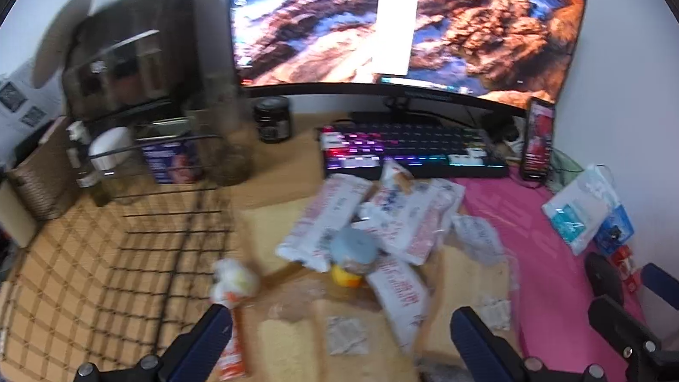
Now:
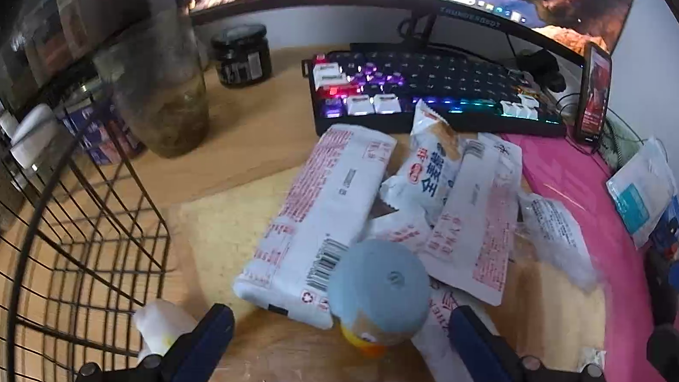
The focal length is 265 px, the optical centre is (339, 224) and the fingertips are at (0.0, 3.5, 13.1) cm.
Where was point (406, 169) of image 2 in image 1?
[374, 199]
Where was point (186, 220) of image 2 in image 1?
[246, 219]
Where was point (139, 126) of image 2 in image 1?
[208, 161]
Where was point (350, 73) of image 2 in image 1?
[346, 139]
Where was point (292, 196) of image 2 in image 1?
[309, 209]
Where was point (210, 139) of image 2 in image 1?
[252, 177]
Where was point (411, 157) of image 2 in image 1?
[378, 192]
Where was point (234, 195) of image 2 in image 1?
[276, 207]
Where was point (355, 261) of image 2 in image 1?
[340, 232]
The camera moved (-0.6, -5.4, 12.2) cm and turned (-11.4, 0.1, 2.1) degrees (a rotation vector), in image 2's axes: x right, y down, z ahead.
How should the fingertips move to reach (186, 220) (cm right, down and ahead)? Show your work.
Same point in image 1: (246, 219)
Lens distortion: too large to triangulate
Estimated depth ≈ 14.4 cm
Right of the camera ≈ -9.5 cm
Down from the camera ≈ -0.3 cm
Offset = (right, down, depth) − fingertips = (-9.5, -0.3, 14.4) − (0.0, 3.5, 13.1) = (-9.5, -3.8, 1.3) cm
If I closed now, would that point be between the fingertips? no
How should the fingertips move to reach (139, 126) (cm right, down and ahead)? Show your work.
Same point in image 1: (208, 161)
Lens distortion: too large to triangulate
Estimated depth ≈ 16.1 cm
Right of the camera ≈ -16.5 cm
Down from the camera ≈ -8.1 cm
Offset = (right, down, depth) − fingertips = (-16.5, -8.1, 16.1) − (0.0, 3.5, 13.1) = (-16.5, -11.6, 3.0) cm
If I closed now, would that point be between the fingertips? no
